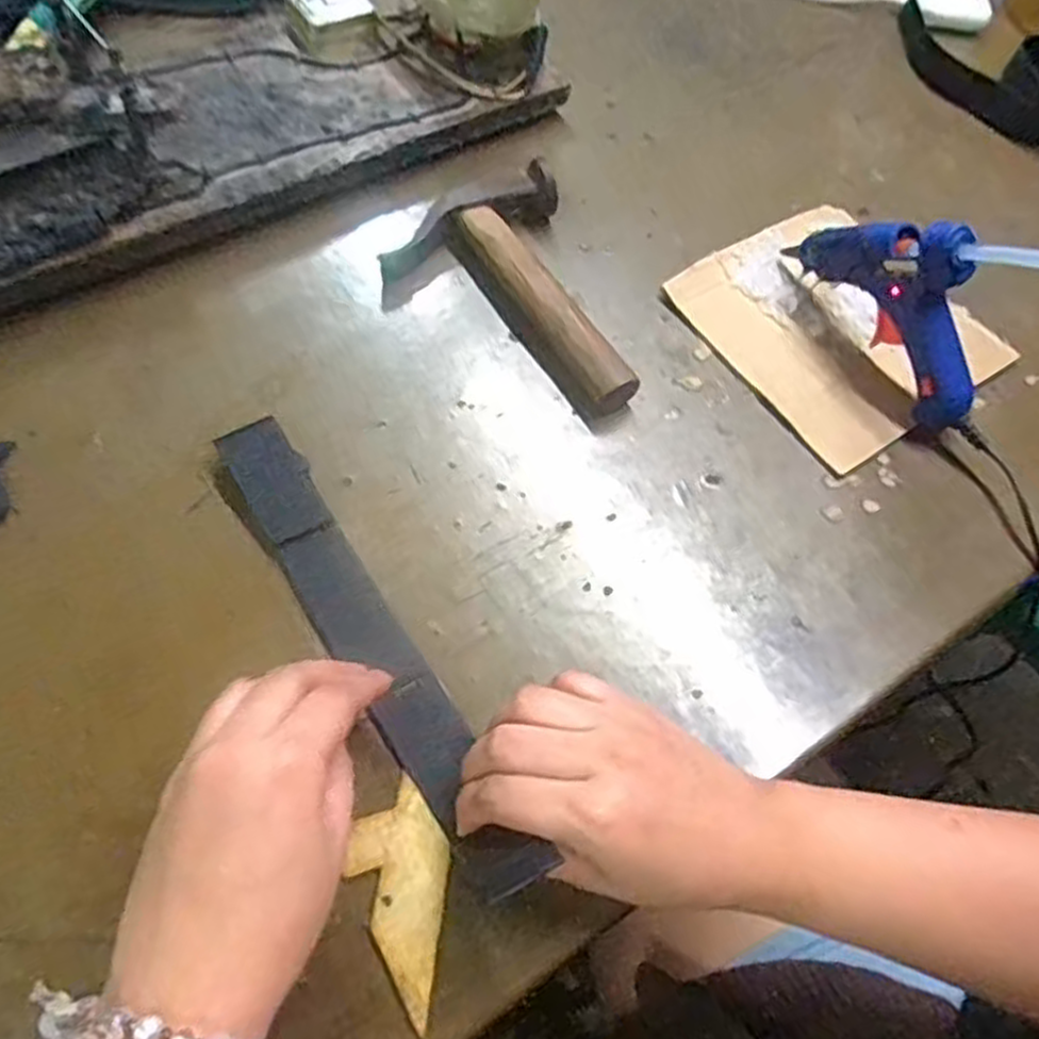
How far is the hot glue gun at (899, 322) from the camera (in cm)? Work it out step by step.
Opposite edges: (931, 223), (931, 435)
Physical size ~ 11.4 cm
Apparent size = 435 - 223 = 212 px
Focal length ~ 800 px
Distance from the camera = focal length * physical size / apparent size = 800 * 11.4 / 212 = 43.0 cm
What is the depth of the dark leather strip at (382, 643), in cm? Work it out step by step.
Opposite edges: (232, 432), (525, 887)
Physical size ~ 24.8 cm
Apparent size = sqrt((525 - 232)**2 + (887 - 432)**2) = 541 px
Distance from the camera = focal length * physical size / apparent size = 800 * 24.8 / 541 = 36.7 cm
